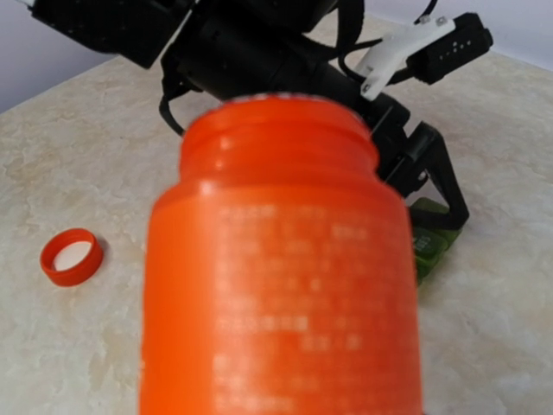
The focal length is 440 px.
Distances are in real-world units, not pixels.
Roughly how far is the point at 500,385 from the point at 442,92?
1.136 ft

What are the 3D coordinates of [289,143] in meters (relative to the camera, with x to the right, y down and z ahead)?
(0.003, -0.010, 0.071)

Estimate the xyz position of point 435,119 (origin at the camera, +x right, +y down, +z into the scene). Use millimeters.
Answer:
(170, -92, 440)

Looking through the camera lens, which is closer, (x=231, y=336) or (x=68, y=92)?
(x=231, y=336)

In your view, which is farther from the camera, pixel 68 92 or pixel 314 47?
pixel 68 92

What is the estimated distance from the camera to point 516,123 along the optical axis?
421 millimetres

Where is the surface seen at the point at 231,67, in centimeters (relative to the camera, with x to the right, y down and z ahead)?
(-2.2, -7.5, 23.0)

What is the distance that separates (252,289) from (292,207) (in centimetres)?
1.3

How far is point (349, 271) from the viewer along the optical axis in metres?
0.06

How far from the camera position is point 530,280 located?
28.4 centimetres

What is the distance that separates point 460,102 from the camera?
0.46 metres

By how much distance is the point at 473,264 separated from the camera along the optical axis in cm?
30.3

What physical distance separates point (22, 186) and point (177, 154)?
0.607 ft

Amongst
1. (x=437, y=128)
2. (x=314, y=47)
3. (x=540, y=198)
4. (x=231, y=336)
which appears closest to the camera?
(x=231, y=336)

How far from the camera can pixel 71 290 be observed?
0.34 m

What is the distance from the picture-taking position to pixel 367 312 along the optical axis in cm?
6.1

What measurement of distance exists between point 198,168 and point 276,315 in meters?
0.03

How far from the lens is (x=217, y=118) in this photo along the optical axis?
0.08 metres

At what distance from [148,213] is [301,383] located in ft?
1.17

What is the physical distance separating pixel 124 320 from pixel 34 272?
0.11m

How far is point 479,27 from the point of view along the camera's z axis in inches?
9.62

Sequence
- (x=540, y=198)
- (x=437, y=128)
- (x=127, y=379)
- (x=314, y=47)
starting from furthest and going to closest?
(x=437, y=128) → (x=540, y=198) → (x=127, y=379) → (x=314, y=47)

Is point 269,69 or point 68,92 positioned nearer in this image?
point 269,69
